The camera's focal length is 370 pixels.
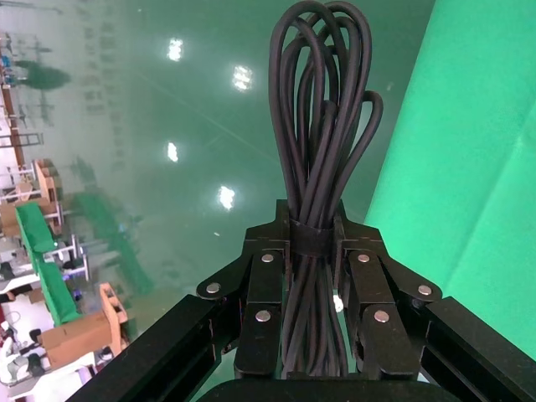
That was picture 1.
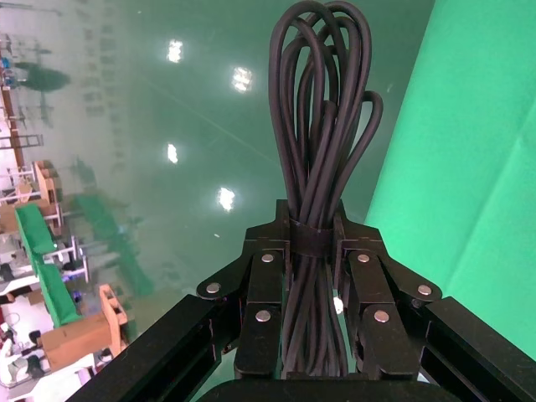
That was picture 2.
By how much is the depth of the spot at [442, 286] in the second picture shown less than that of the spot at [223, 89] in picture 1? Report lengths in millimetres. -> 209
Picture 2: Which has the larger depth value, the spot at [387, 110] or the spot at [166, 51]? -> spot at [166, 51]
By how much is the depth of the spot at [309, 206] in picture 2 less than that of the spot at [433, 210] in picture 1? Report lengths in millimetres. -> 223
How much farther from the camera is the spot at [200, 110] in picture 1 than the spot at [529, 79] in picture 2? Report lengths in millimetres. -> 386
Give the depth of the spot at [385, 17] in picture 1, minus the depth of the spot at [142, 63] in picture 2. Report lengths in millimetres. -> -438
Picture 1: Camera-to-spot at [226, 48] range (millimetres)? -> 558
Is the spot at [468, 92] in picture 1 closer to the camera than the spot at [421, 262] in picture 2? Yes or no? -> yes
